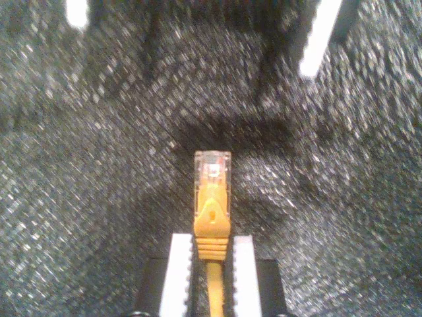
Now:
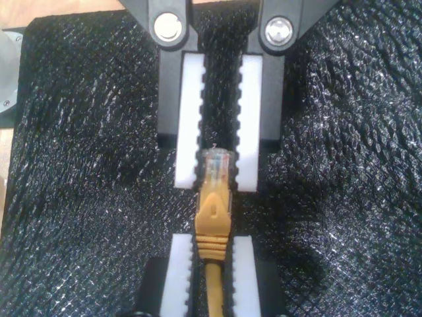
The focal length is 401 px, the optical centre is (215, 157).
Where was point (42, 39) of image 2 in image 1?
out of view
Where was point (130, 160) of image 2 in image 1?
[113, 74]
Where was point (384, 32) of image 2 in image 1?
out of view
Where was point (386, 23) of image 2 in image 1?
out of view
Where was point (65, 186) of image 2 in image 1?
[44, 98]
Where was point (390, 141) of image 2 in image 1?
[378, 68]
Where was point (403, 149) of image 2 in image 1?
[389, 76]
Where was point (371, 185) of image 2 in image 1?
[355, 110]
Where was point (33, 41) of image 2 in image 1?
out of view
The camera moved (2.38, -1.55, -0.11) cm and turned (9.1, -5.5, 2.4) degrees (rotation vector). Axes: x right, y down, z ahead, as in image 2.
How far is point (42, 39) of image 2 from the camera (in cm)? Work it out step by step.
Same point in image 1: out of view, so can't triangulate
Depth ~ 44.7 cm
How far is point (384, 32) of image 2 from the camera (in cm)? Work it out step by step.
Same point in image 1: out of view, so can't triangulate
Depth ~ 38.9 cm
